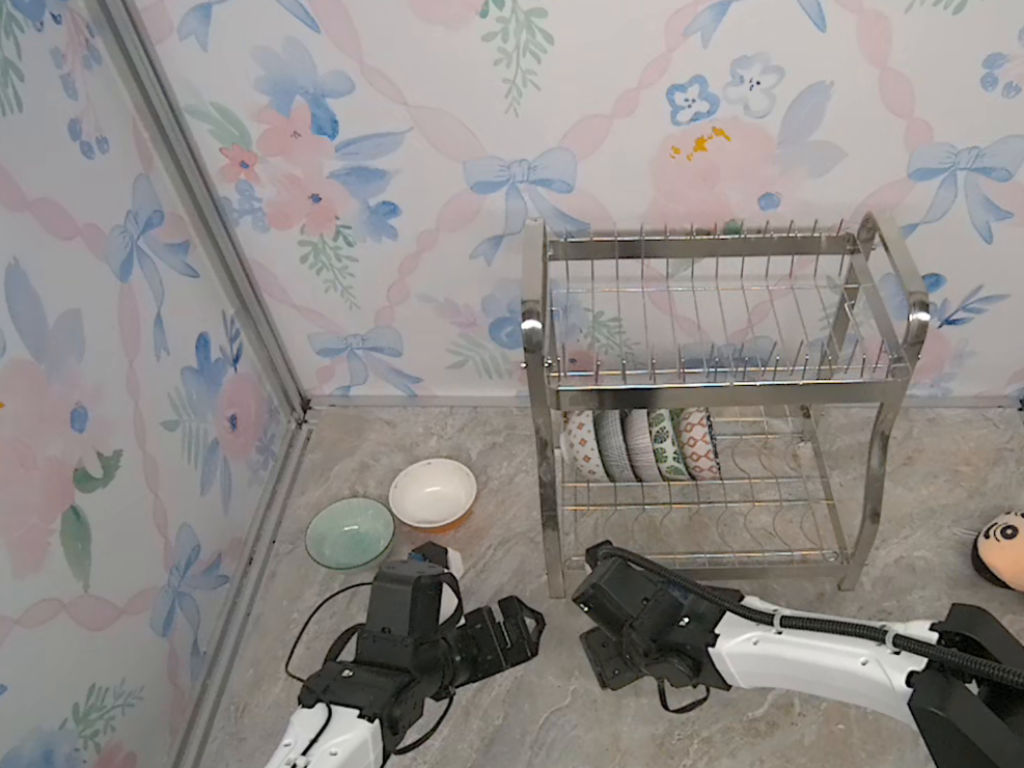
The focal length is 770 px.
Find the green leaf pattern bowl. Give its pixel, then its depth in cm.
(666, 448), 102.0 cm
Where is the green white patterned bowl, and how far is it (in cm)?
(581, 431), 102.2 cm
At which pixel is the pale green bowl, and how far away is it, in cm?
(346, 533), 104.0 cm
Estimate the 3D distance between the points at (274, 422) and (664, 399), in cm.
63.9
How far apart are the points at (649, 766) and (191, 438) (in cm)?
70.0
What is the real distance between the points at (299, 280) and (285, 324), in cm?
9.0
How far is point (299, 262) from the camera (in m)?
1.07
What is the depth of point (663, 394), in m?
1.01
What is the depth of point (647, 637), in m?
0.69
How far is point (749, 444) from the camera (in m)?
1.18
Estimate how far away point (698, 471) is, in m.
1.04
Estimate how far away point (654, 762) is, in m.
0.88
